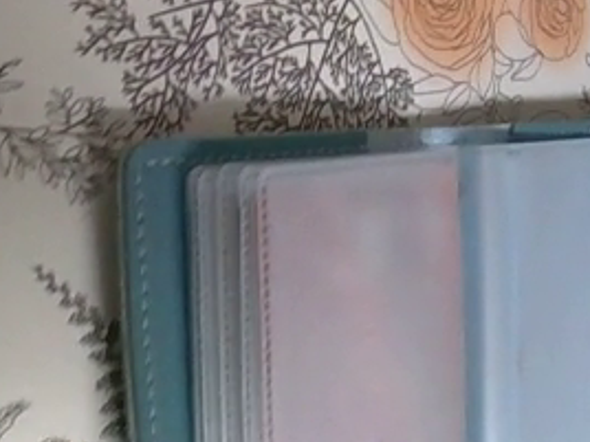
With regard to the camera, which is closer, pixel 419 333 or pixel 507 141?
pixel 419 333

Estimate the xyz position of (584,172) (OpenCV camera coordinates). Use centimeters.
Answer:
(6.8, -1.2, 21.0)

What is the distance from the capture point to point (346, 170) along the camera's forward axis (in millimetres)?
151

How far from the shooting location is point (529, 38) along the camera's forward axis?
0.214m

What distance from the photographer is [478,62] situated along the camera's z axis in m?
0.202

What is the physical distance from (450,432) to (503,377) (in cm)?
2.5

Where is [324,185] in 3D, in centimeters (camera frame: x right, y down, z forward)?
(0.5, -0.6, 14.8)

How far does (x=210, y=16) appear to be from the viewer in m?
0.152

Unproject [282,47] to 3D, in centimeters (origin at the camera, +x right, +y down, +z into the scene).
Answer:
(-0.3, -3.3, 16.3)

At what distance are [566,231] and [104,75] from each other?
12.1 centimetres

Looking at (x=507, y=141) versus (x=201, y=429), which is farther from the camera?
(x=507, y=141)

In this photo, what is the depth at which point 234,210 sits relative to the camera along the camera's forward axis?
14.0 centimetres

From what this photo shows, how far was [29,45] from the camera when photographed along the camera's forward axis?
0.130m

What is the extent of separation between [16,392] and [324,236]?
57 mm

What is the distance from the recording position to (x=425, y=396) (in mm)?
177

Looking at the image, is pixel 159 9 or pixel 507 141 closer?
pixel 159 9

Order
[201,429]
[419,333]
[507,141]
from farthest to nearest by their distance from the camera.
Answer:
1. [507,141]
2. [419,333]
3. [201,429]

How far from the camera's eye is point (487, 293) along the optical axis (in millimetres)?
194

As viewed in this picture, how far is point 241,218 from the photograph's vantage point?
0.140 metres

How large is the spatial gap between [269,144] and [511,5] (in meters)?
0.087

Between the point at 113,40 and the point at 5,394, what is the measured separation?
6.0cm

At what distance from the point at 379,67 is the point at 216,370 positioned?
7.4 cm

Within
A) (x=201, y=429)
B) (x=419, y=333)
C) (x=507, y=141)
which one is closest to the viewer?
(x=201, y=429)
